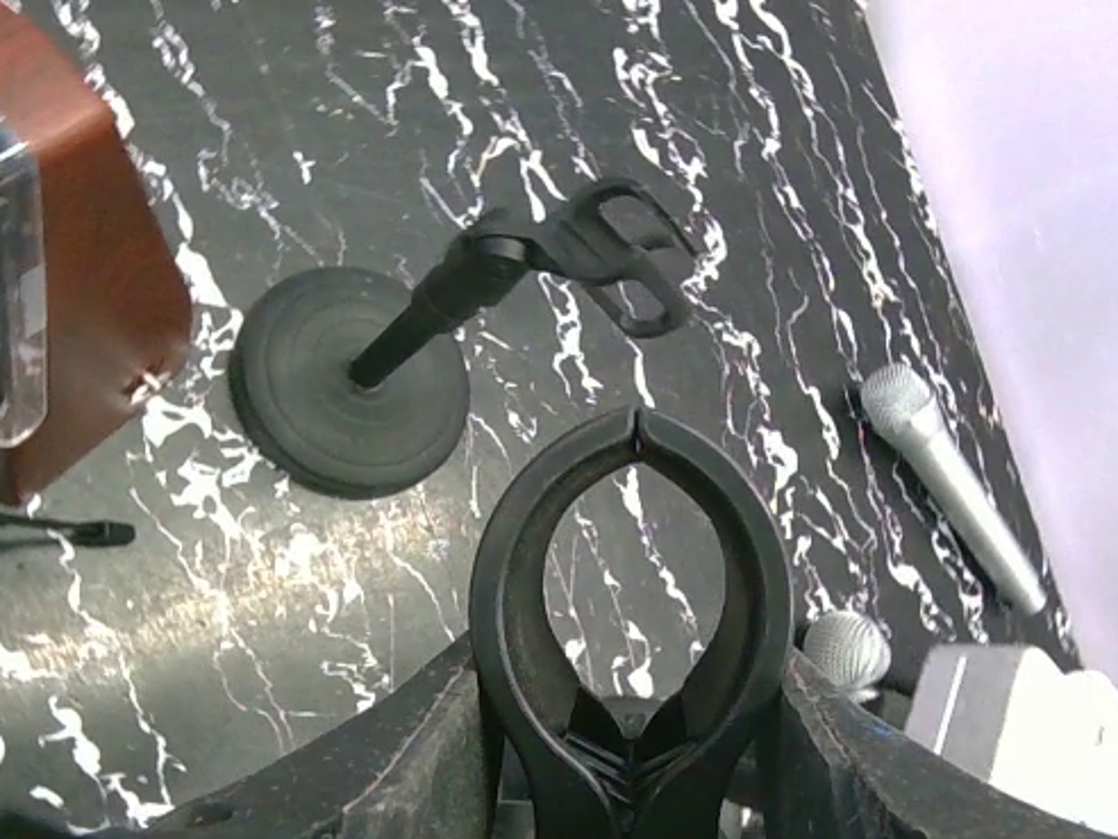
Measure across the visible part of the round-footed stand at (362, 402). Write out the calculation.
True span ≈ 11.0 cm
Endpoints: (268, 294), (425, 474)
Span in the image = sqrt((425 - 268)^2 + (474 - 294)^2) = 239 px
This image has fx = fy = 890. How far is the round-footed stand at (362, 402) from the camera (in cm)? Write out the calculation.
Depth = focal length * true span / span in the image = 890 * 11.0 / 239 = 41.0 cm
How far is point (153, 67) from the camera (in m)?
0.414
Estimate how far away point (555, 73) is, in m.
0.544
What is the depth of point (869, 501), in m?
0.644
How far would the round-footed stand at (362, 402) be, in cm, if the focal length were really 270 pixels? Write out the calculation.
Depth = focal length * true span / span in the image = 270 * 11.0 / 239 = 12.4 cm
